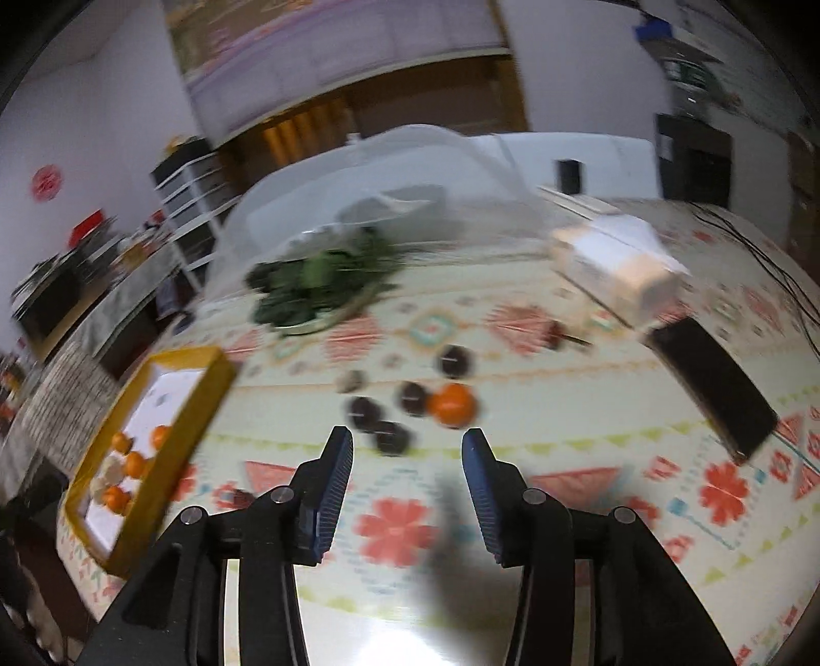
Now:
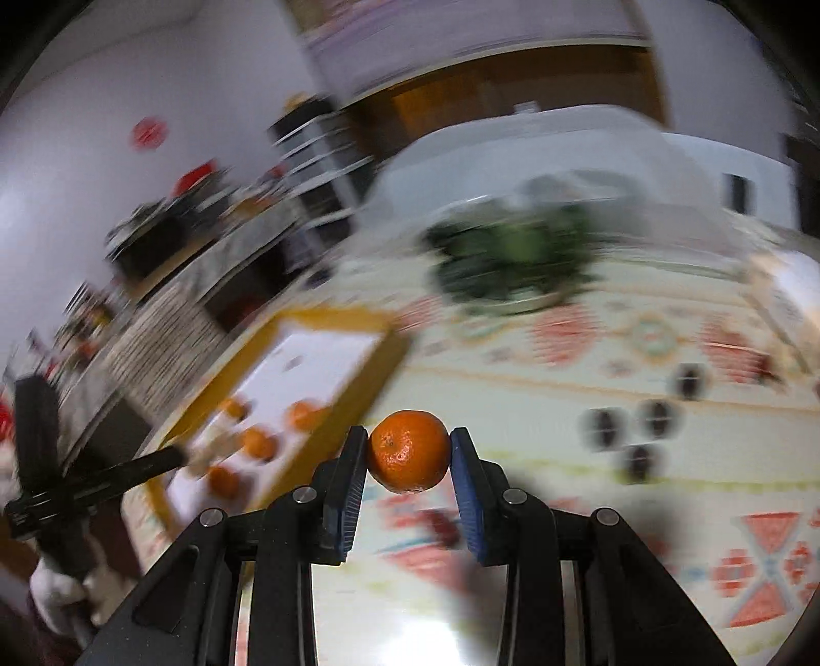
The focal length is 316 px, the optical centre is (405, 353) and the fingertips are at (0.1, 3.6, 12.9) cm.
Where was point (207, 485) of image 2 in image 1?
[110, 507]
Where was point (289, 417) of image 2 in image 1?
[150, 441]
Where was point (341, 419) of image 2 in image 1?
[183, 435]
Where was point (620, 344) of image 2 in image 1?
[399, 340]
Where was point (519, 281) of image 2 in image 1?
[322, 302]
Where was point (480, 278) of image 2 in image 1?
[282, 307]
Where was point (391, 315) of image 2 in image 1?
[229, 348]
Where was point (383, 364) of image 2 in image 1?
[214, 389]
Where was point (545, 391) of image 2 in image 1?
[329, 390]
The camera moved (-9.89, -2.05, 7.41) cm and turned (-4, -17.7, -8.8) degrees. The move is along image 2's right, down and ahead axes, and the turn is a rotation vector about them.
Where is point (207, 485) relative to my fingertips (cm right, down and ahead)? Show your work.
In image 1: (110, 507)
Lens distortion: too large to triangulate
Estimated depth: about 24.6 cm
Right of the camera: about -19.4 cm
Down from the camera: about 13.0 cm
From the fingertips = (right, down, depth) - fingertips = (-19.4, 13.0, 24.6) - (0.1, 3.6, 12.9) = (-19.5, 9.4, 11.7) cm
If I closed now, would that point be between the fingertips? no
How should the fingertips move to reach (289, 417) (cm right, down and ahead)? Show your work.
In image 1: (150, 441)
Lens distortion: too large to triangulate
Estimated depth: about 28.4 cm
Right of the camera: about -11.1 cm
Down from the camera: about 6.1 cm
From the fingertips = (right, down, depth) - fingertips = (-11.1, 6.1, 28.4) - (0.1, 3.6, 12.9) = (-11.2, 2.5, 15.5) cm
If I closed now, would that point be between the fingertips? no
